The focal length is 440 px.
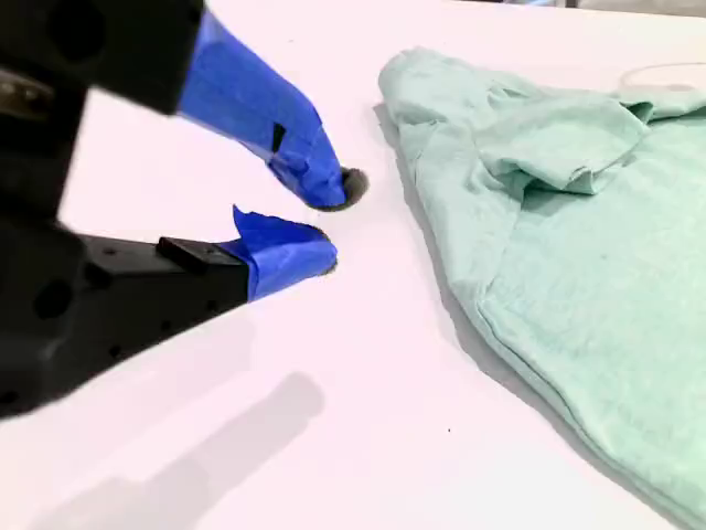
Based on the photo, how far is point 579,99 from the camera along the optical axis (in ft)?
0.541

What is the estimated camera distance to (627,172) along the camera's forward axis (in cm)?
15.1

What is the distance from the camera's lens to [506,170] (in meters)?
0.147

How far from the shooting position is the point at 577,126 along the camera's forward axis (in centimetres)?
16.1

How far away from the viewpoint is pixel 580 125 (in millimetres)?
161

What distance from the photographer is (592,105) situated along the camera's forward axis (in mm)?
162

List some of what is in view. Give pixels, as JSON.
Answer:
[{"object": "folded shirt", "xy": [552, 220]}]

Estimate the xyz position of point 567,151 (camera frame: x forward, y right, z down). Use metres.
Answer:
(0.149, 0.073, -0.041)

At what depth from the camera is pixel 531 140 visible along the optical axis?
156 mm

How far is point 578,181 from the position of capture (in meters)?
0.141
